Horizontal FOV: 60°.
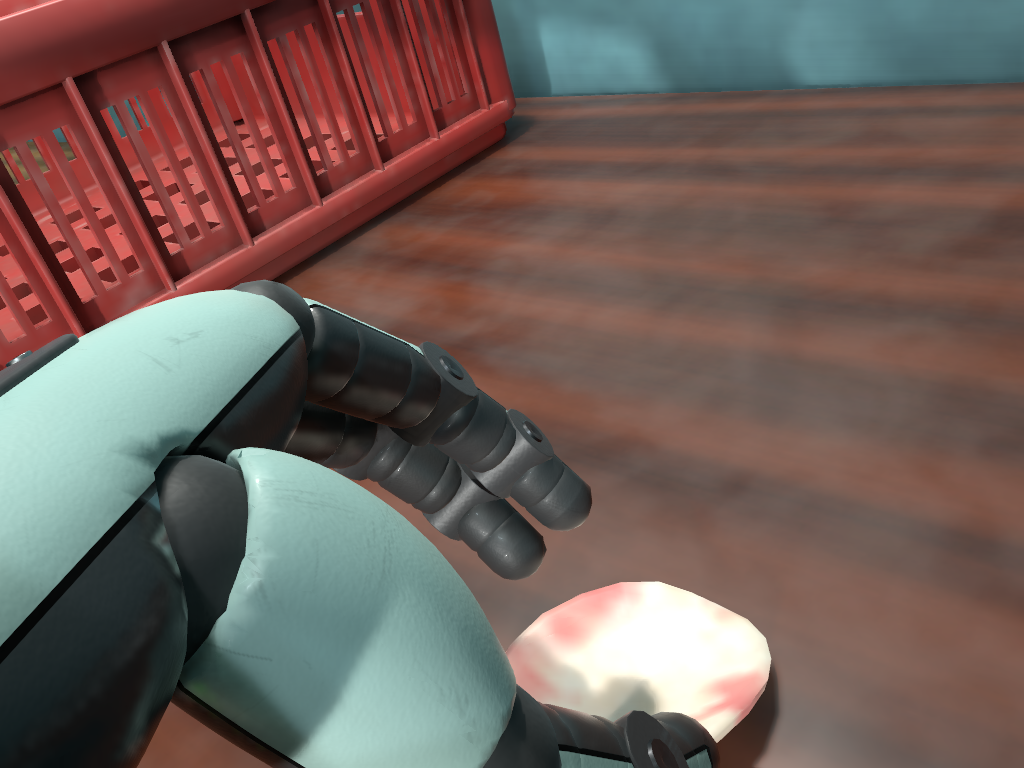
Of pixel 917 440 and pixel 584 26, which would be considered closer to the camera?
pixel 917 440

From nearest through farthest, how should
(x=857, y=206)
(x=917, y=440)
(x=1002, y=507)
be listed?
(x=1002, y=507), (x=917, y=440), (x=857, y=206)

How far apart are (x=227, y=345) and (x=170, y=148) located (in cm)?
31.6

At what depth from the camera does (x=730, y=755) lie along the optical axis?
16.6cm

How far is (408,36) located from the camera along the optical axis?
1.475ft

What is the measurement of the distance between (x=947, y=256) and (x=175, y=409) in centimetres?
27.9

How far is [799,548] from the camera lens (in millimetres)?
204

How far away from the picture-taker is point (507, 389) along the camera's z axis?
0.960 ft

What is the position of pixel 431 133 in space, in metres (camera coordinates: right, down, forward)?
(-0.043, -0.135, 0.477)

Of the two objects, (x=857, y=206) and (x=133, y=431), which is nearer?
(x=133, y=431)

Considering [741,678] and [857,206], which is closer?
[741,678]

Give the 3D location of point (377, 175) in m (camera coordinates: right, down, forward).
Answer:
(-0.068, -0.106, 0.451)

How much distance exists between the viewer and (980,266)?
0.932ft

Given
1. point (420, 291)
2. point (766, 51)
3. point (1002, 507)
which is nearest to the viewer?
point (1002, 507)

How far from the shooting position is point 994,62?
1.375 ft

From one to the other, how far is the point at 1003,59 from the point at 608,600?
366 millimetres

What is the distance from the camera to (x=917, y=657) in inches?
6.81

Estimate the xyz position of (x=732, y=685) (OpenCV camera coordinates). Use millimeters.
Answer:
(42, 58, 170)

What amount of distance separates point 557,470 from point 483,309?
0.19m

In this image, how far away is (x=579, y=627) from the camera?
7.40 inches

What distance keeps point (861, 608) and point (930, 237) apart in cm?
17.2

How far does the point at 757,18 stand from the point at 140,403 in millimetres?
477

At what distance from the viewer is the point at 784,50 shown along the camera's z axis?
1.574 ft
